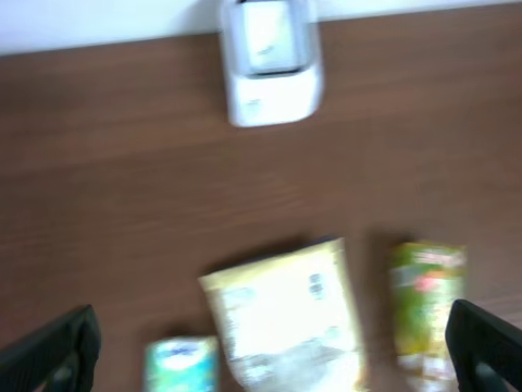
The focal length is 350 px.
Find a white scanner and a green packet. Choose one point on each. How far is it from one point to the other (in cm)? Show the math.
White scanner: at (271, 45), depth ~ 36.6 cm
Green packet: at (429, 265), depth ~ 34.8 cm
Difference in the image plane ~ 27.4 cm
Depth difference = 36.6 - 34.8 = 1.8 cm
Straight-line distance = sqrt(difference in the image plane**2 + depth difference**2) = sqrt(27.4**2 + 1.8**2) = 27.5 cm
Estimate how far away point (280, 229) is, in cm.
39.1
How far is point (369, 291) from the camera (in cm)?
38.2
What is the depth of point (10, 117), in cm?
39.5
